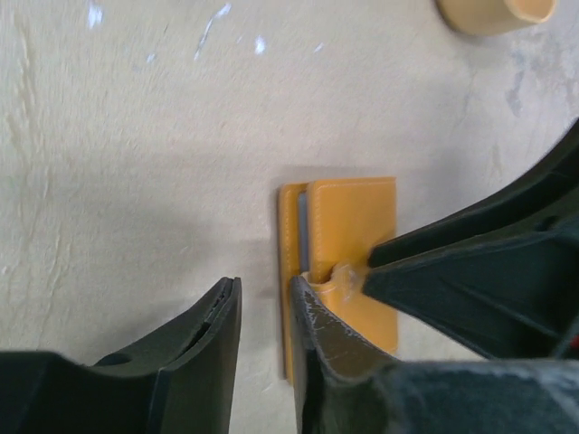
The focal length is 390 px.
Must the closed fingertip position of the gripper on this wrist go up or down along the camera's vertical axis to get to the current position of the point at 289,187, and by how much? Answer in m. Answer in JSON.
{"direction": "up", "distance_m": 0.041}

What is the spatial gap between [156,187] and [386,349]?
156 mm

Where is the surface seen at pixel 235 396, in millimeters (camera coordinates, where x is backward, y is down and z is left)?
(-182, 85, 26)

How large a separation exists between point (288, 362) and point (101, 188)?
12.2 cm

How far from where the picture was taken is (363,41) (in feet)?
0.73

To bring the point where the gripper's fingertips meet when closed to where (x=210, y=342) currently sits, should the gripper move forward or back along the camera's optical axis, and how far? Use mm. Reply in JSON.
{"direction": "back", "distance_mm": 61}

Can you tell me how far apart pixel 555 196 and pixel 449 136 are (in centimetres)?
11.9

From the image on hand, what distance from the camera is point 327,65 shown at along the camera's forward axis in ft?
0.68

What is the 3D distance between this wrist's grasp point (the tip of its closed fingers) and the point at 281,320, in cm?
5.6

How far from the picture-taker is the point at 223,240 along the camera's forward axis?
174 mm

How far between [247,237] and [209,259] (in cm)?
2.1

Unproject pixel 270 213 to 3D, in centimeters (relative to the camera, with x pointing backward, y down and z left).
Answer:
(-18.9, -0.1, 0.9)

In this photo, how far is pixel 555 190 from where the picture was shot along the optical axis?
0.17 m

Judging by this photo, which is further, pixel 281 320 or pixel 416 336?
pixel 416 336

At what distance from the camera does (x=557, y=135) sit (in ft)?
1.35

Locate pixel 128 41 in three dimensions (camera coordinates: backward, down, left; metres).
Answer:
(-0.145, -0.066, 0.060)

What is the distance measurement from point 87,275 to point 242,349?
0.08 metres

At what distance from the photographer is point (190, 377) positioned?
0.226ft

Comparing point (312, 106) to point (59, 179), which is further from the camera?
point (312, 106)

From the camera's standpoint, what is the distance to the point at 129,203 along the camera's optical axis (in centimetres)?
14.8

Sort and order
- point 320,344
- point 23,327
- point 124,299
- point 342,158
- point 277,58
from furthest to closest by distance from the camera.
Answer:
1. point 342,158
2. point 277,58
3. point 124,299
4. point 23,327
5. point 320,344

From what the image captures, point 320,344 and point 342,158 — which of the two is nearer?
point 320,344

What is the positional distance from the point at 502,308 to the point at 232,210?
121 millimetres

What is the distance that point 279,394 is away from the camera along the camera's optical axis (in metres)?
0.20

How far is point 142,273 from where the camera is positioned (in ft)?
0.50

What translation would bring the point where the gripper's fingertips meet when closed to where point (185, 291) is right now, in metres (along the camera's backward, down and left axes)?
(-0.016, 0.005, 0.035)

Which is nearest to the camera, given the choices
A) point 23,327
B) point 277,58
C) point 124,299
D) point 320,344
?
point 320,344
